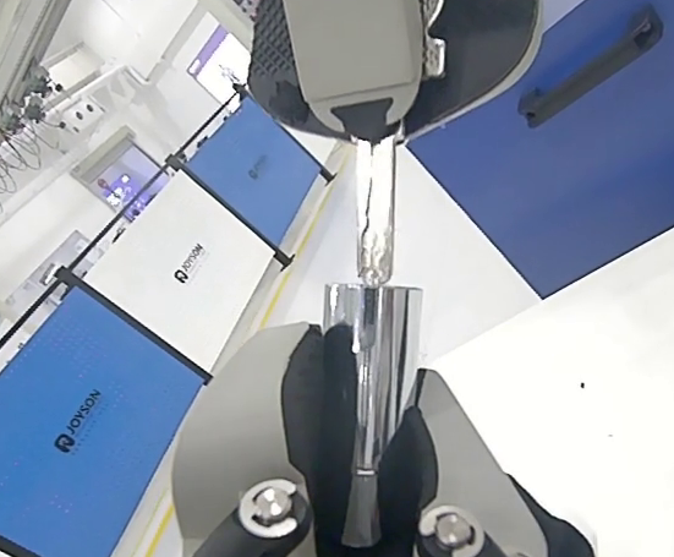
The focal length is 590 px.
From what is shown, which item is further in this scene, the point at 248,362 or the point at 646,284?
the point at 646,284

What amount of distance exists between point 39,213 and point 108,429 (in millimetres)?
3020

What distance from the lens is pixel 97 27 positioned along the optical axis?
6.251 meters

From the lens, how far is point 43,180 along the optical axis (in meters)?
5.676

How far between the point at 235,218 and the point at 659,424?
14.632ft

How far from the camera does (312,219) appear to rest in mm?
5431

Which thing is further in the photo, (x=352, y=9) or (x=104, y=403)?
(x=104, y=403)

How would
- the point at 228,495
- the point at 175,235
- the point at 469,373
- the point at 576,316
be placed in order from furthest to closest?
the point at 175,235
the point at 469,373
the point at 576,316
the point at 228,495

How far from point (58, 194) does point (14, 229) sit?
21.86 inches

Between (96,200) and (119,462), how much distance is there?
3.374m

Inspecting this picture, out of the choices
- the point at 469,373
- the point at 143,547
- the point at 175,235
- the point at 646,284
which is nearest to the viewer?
the point at 646,284

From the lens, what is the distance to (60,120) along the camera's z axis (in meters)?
5.944

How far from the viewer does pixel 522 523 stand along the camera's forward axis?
8.7 cm

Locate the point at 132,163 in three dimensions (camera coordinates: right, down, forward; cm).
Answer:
(-202.9, -112.6, 616.7)

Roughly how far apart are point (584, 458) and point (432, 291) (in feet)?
6.533

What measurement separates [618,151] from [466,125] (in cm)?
16.0

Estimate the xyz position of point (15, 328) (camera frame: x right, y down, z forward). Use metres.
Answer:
(-1.842, 0.283, 3.397)

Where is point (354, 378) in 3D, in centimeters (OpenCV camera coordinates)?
(0.3, 1.8, 10.6)

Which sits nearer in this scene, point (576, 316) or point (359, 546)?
point (359, 546)

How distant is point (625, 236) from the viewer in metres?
0.666

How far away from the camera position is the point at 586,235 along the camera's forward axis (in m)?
0.683

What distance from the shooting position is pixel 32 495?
114.11 inches

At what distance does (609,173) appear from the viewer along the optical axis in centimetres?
63.1
